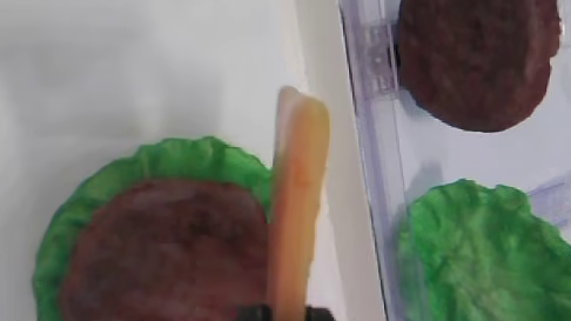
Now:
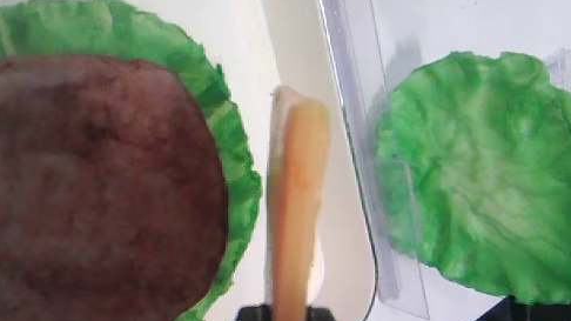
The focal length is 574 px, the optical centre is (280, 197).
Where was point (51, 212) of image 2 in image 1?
[161, 281]
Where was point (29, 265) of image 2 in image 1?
[143, 315]
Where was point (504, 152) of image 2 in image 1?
[498, 259]
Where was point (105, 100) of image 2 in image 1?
[204, 209]
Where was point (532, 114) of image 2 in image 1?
[518, 233]
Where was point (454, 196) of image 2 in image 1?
[459, 290]
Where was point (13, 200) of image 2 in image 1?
[139, 272]
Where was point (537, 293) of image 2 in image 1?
out of view
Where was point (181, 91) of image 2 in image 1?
[252, 201]
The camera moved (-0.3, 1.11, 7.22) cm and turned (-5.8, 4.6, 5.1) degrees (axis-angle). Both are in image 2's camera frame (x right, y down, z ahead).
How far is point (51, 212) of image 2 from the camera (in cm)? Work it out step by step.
Match in image 1: (161, 281)
Lens distortion: small
With the camera's turn undone = (161, 281) rotated by (5.8, -4.6, -5.1) degrees = (119, 236)
Parallax in x = 119 - 51 = 68 px
Pixels from centre = 119 - 280 = -161 px
Depth = (focal length * move right - pixels from centre * move ahead) / parallax = (574 * (-0.3) - (-161) * 7.22) / 68 = (-172.2 - (-1162.42)) / 68 = 990.22 / 68 = 14.6 cm
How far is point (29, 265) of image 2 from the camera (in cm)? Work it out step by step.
Match in image 1: (143, 315)
Lens distortion: small
With the camera's turn undone = (143, 315) rotated by (5.8, -4.6, -5.1) degrees = (105, 271)
Parallax in x = 105 - 29 = 76 px
Pixels from centre = 105 - 280 = -175 px
Depth = (focal length * move right - pixels from centre * move ahead) / parallax = (574 * (-0.3) - (-175) * 7.22) / 76 = (-172.2 - (-1263.5)) / 76 = 1091.3 / 76 = 14.4 cm
